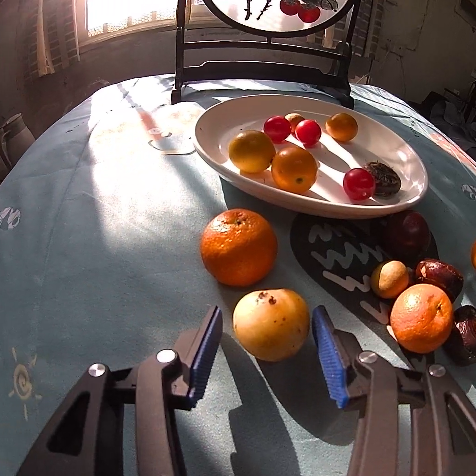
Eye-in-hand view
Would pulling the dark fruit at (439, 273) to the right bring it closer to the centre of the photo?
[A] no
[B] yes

A

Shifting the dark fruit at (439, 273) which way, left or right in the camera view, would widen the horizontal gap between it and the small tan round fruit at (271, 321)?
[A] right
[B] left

A

